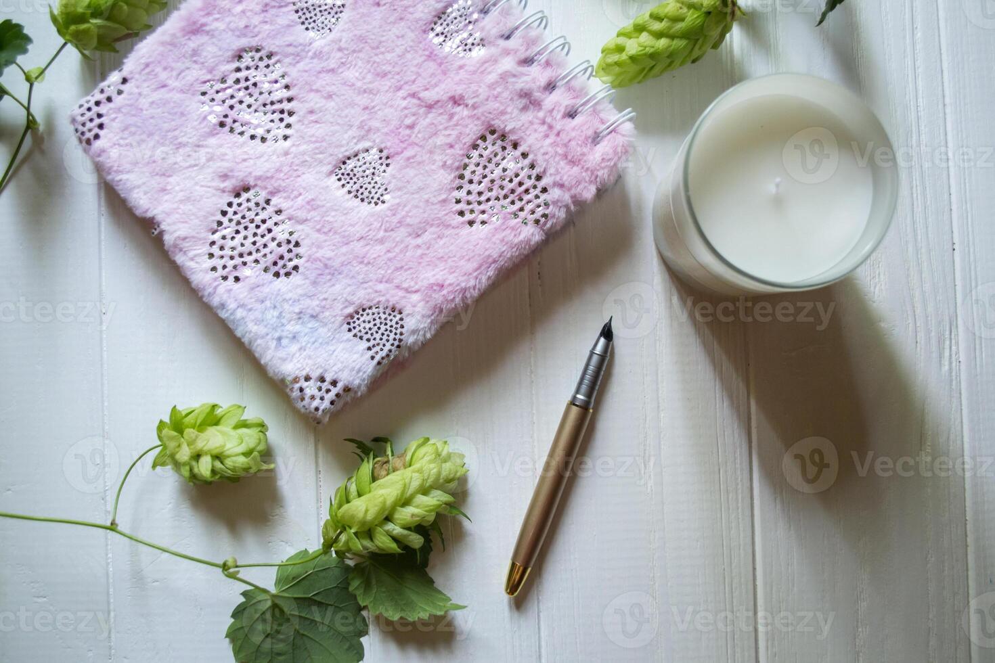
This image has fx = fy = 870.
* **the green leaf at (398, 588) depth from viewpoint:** 36.4 centimetres
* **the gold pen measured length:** 12.5 centimetres
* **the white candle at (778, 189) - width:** 8.3 centimetres
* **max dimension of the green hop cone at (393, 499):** 6.5 centimetres
